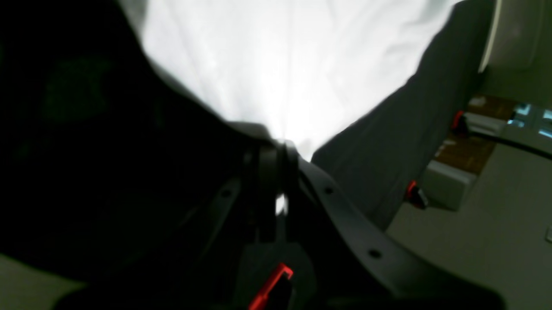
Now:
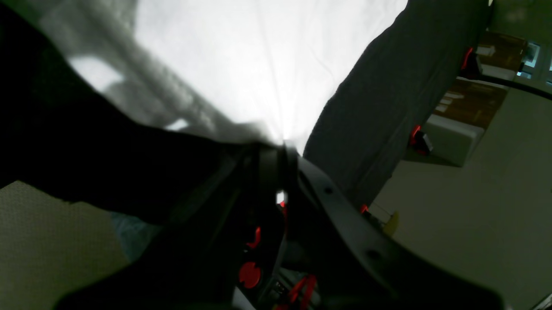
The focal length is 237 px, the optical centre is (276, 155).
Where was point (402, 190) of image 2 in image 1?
[398, 232]
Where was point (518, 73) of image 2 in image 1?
[509, 121]
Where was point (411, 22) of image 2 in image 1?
[405, 104]
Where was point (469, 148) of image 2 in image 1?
[463, 193]
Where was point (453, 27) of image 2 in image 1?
[443, 99]
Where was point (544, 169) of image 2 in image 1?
[538, 218]
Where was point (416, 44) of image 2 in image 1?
[410, 119]
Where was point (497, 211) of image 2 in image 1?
[494, 259]
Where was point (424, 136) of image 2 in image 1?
[419, 191]
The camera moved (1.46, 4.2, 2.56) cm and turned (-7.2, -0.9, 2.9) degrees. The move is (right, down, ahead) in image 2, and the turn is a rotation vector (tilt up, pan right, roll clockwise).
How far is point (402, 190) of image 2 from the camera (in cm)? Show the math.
Same point in image 1: (398, 232)
Lens distortion: small
With the camera's turn undone = (398, 232) rotated by (7.2, 0.9, -2.9) degrees = (402, 195)
Disparity in y = 195 - 190 = 5 px, too small to triangulate
Depth ≈ 177.6 cm
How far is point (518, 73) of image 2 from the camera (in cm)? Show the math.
Same point in image 1: (509, 121)
Lens distortion: small
With the camera's turn undone = (509, 121) rotated by (7.2, 0.9, -2.9) degrees = (521, 77)
Disparity in y = 77 - 73 = 4 px, too small to triangulate
Depth ≈ 152.2 cm
